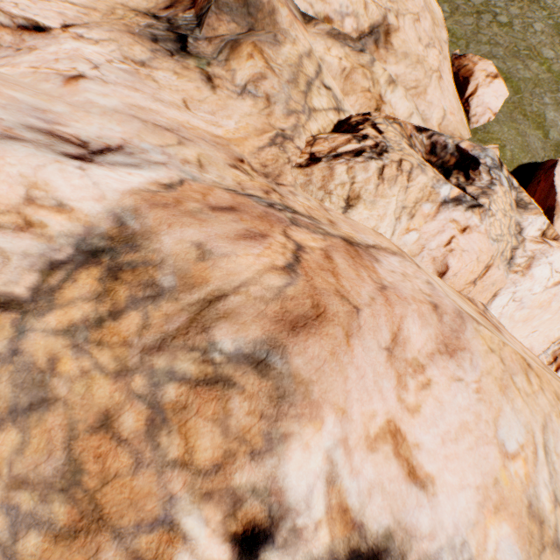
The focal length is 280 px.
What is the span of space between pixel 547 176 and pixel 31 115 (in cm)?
1478

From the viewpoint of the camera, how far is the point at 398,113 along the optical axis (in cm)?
917

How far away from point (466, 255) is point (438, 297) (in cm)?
300

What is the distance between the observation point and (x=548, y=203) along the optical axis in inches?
385

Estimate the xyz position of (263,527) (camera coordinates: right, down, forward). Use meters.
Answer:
(-0.09, 1.44, 1.63)

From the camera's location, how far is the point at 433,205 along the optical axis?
5.51 meters

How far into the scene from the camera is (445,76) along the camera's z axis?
11828 mm

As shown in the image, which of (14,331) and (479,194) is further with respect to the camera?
(479,194)

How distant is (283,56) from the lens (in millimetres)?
7188

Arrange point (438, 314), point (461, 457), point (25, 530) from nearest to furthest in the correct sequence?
point (25, 530) → point (461, 457) → point (438, 314)

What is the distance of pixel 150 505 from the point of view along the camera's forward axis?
165 centimetres

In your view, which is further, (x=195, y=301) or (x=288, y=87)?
(x=288, y=87)

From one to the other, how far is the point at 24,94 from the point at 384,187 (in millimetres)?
5526

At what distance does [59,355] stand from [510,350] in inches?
189

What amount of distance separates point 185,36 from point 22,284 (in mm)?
7948

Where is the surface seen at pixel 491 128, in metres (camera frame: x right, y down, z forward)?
(8.98, -6.45, 11.90)

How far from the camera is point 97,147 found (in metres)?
3.27

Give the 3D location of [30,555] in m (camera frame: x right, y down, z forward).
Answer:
(-1.43, 1.58, 1.61)

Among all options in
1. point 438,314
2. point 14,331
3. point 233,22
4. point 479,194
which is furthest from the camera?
point 233,22

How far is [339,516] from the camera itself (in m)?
1.76

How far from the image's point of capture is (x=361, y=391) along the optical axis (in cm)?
214

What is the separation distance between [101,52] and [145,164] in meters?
4.48

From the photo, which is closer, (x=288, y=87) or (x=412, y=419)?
(x=412, y=419)
